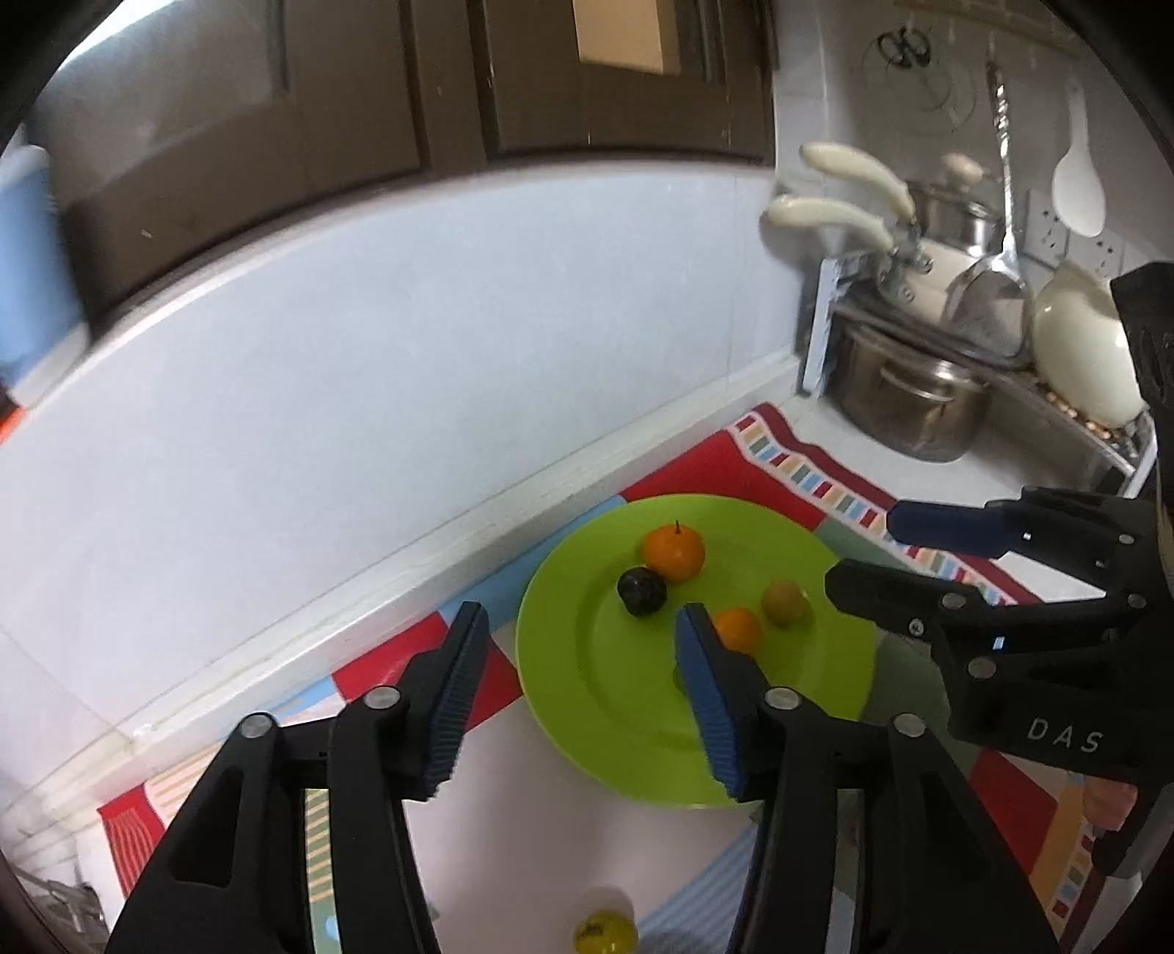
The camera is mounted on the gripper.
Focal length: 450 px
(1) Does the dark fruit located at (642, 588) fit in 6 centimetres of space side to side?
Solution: Yes
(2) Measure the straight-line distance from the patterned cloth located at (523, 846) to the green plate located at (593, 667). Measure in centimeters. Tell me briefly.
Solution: Roughly 11.3 centimetres in a straight line.
